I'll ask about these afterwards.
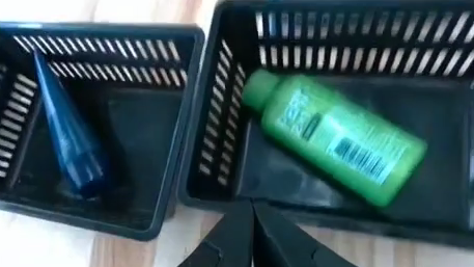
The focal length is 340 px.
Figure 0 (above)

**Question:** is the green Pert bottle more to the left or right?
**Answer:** right

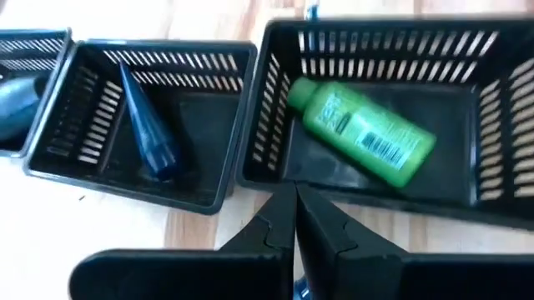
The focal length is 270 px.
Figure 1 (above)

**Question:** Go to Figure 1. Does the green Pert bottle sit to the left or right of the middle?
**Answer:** right

